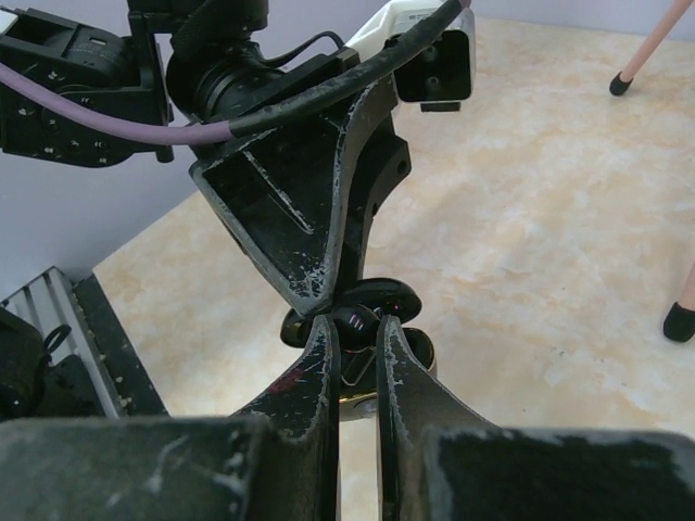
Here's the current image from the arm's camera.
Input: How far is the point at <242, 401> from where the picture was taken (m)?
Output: Around 0.423 m
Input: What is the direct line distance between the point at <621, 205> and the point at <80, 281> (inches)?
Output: Around 26.5 in
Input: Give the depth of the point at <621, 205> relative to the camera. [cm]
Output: Around 41.6 cm
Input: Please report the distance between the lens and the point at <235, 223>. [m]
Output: Around 0.188 m
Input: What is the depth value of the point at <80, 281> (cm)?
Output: Around 66.7 cm
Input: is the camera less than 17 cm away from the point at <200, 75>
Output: No
